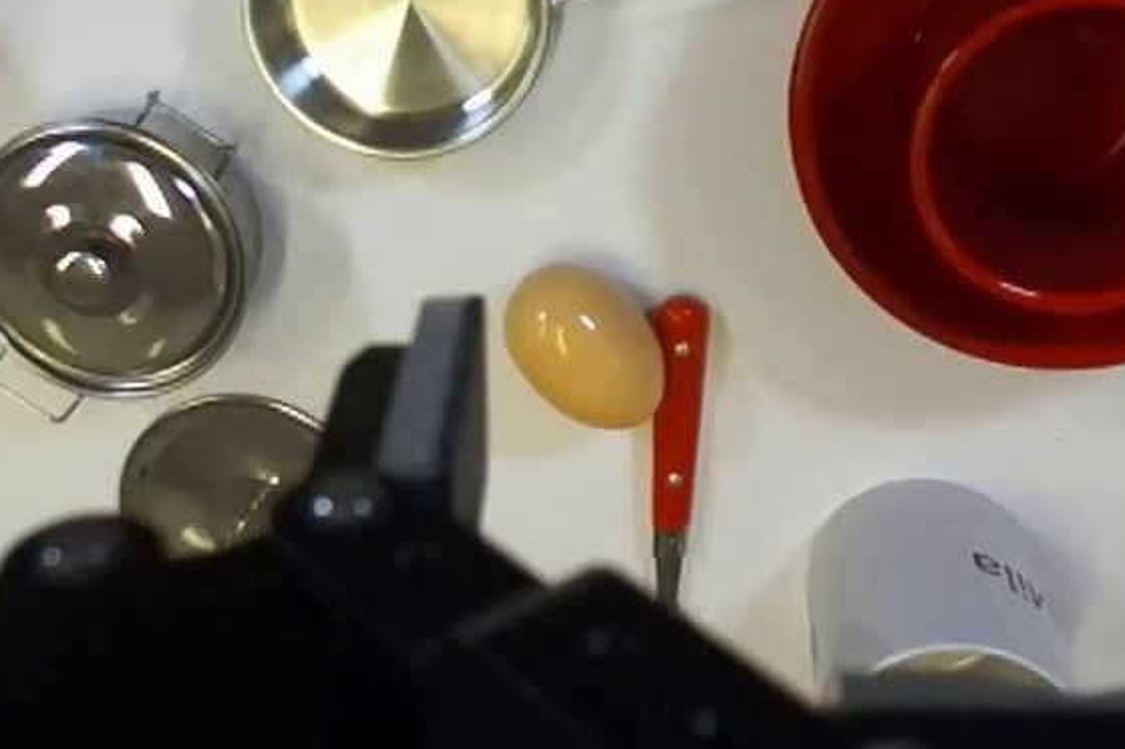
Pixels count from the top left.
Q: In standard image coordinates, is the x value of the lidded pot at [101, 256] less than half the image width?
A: Yes
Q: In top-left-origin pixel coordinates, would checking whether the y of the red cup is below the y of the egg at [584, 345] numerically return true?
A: Yes
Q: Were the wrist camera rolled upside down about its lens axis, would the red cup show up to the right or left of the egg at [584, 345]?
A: Left
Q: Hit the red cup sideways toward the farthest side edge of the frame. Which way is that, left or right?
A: Left
